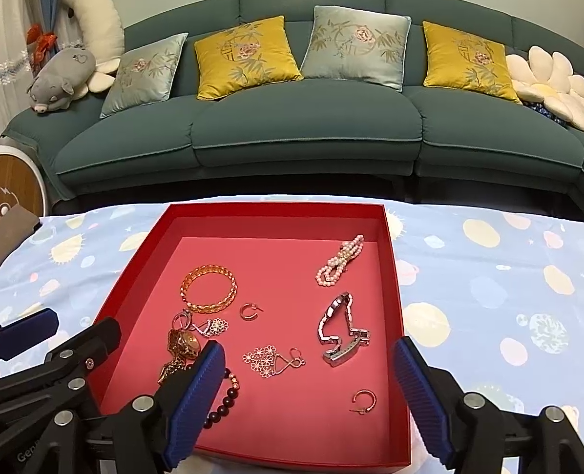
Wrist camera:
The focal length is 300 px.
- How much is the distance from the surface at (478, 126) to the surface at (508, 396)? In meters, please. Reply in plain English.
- The vector from the surface at (478, 126) to the surface at (508, 396) has a length of 0.845 metres.
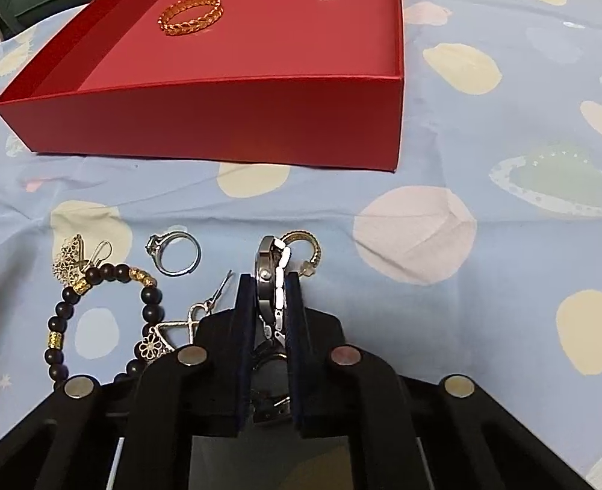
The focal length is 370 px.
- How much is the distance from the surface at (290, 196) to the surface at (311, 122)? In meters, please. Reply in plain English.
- The vector from the surface at (290, 196) to the surface at (311, 122) has a length of 0.034 metres.
